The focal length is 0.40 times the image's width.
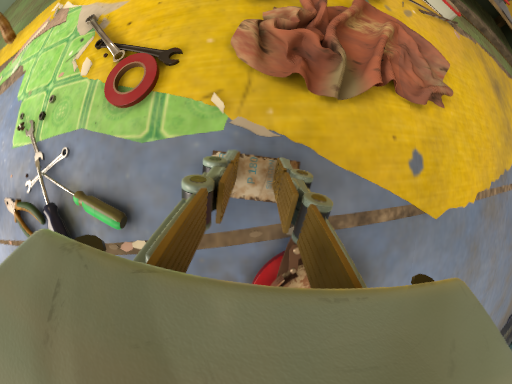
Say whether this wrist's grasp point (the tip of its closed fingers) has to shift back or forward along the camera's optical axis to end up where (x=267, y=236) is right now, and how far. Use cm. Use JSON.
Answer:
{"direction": "forward", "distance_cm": 3.1}

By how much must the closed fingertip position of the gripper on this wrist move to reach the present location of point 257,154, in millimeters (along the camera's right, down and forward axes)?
(1, -27, 31)

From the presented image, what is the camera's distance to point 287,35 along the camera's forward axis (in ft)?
0.659

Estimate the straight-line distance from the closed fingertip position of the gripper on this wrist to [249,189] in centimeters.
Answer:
3.2

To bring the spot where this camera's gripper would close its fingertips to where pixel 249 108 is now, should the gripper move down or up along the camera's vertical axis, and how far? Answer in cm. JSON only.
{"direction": "up", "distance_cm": 8.3}

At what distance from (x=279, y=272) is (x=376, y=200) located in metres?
0.155

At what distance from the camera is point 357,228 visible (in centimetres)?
23.6

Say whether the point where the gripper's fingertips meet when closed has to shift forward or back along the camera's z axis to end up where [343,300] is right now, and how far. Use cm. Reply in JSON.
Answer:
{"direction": "back", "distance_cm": 16.9}

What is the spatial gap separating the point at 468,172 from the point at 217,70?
19.23 inches

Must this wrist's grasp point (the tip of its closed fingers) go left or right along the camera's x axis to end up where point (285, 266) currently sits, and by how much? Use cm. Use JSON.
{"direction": "right", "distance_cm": 3.2}

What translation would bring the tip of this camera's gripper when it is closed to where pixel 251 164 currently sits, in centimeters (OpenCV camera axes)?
(-0.5, -1.5, 2.9)

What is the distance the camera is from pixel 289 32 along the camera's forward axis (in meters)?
0.198

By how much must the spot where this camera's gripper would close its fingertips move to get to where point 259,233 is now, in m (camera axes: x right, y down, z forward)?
(0.004, 0.062, 0.029)

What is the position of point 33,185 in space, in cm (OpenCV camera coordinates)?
(-38.5, -1.1, 20.7)

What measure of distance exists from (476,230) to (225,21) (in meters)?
0.621

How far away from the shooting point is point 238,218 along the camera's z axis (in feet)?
0.748

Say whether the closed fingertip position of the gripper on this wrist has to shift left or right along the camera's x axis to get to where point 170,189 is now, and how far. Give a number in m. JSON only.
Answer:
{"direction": "left", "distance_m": 0.099}

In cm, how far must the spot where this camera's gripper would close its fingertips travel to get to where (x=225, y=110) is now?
9.3

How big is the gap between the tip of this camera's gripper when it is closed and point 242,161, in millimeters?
37

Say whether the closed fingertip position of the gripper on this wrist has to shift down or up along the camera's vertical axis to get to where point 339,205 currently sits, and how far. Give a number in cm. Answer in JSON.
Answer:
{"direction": "down", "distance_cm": 3.2}
